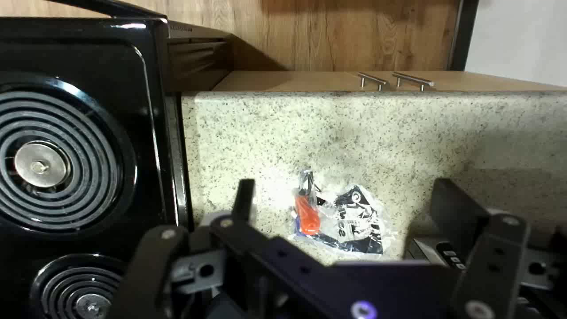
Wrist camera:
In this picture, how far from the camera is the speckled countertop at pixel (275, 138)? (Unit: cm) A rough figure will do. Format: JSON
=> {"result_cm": 49}
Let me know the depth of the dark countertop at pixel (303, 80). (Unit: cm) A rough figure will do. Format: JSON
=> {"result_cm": null}
